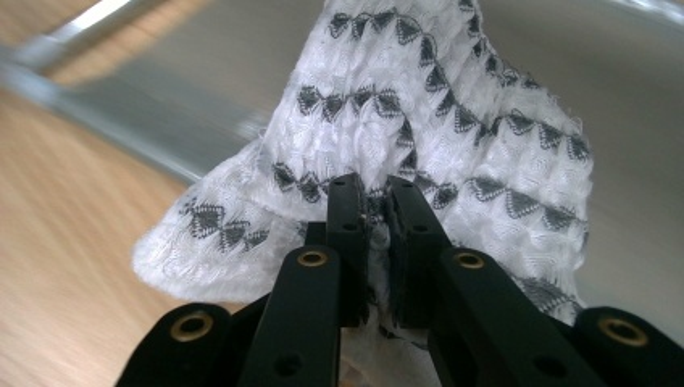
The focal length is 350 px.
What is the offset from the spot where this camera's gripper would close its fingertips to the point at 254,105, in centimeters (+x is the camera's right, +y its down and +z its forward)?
(-4.7, -4.5, 4.0)

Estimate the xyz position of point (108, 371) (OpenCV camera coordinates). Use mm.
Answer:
(-65, 50, 98)

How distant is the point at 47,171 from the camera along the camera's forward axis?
12.6 cm

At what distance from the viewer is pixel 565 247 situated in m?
0.09

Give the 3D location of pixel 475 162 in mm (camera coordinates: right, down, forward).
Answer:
(40, -9, 106)

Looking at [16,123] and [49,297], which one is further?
[16,123]

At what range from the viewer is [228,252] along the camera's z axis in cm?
9.1

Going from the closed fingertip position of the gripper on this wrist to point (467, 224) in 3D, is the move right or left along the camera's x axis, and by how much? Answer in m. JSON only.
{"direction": "right", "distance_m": 0.026}

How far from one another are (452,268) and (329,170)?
4.5 centimetres

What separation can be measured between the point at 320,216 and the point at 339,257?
1.11 inches

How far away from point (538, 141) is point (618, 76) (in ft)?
0.44

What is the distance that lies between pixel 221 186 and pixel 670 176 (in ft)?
0.65

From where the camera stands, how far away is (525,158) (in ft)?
0.35

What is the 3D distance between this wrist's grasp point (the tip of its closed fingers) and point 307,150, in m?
0.03

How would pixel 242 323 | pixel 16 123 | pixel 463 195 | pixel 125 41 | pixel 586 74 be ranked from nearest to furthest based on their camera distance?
pixel 242 323 → pixel 463 195 → pixel 16 123 → pixel 125 41 → pixel 586 74

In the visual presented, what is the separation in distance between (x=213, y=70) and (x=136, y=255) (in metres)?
0.10

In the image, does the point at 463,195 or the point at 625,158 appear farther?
the point at 625,158

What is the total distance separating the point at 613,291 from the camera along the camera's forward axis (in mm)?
129

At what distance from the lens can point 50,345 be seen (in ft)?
0.33

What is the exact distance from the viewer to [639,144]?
171 mm

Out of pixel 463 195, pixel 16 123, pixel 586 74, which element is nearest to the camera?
pixel 463 195

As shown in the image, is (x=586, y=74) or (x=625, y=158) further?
(x=586, y=74)

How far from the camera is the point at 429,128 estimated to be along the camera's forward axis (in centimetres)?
10.8

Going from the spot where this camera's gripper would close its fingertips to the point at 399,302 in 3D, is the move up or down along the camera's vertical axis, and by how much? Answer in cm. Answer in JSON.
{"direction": "down", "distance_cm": 1.8}

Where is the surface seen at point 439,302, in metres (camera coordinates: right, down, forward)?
(0.021, 0.023, 0.075)

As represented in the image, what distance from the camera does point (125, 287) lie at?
110mm

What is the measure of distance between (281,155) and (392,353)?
2.40 inches
